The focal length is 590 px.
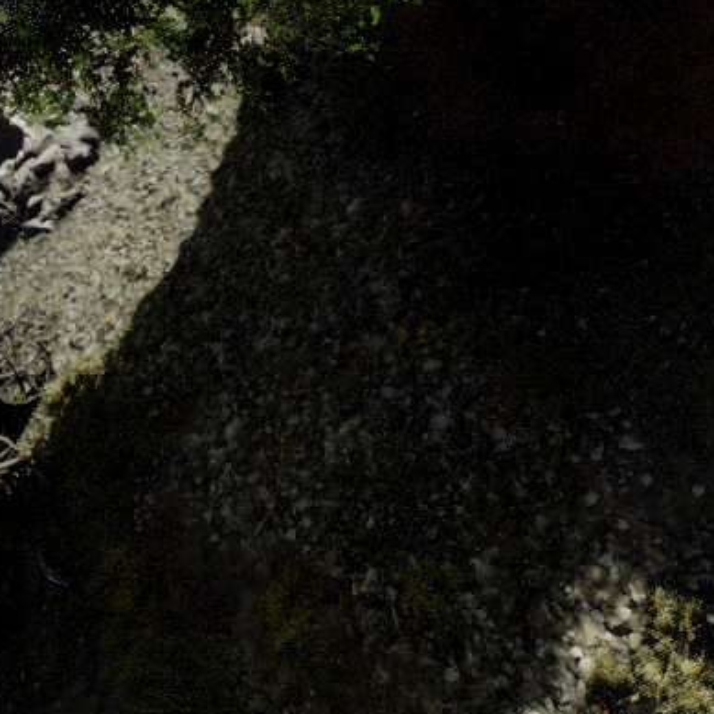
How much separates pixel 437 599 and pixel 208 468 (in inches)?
145

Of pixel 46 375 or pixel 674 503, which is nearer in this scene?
pixel 674 503

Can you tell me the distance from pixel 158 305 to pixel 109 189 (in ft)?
13.6

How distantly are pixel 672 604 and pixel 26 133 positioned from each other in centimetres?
1683

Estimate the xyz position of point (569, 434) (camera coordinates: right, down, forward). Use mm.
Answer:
(2212, 784, 6467)

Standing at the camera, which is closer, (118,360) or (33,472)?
(33,472)

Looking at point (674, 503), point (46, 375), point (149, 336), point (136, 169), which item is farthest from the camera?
point (136, 169)

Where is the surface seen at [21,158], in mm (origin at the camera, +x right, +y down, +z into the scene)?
(-8351, -4932, 13627)

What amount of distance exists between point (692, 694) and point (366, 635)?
296cm

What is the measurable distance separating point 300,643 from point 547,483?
10.5 feet

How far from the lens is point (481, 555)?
6377 mm

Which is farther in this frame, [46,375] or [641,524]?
[46,375]

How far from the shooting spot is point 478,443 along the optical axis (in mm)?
6874

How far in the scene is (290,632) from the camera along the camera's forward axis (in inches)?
265

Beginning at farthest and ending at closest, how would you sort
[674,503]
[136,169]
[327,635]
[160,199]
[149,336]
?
[136,169] → [160,199] → [149,336] → [327,635] → [674,503]

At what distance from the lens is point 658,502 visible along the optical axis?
5908mm

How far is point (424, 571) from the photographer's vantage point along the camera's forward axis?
6.47 meters

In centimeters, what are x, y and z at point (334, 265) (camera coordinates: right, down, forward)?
(-36, -142, 889)

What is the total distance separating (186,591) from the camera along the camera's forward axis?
7.74m

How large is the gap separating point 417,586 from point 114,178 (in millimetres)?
10819

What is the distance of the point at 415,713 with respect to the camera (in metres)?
6.06

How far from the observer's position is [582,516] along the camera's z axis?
6.12 m

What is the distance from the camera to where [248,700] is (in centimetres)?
680
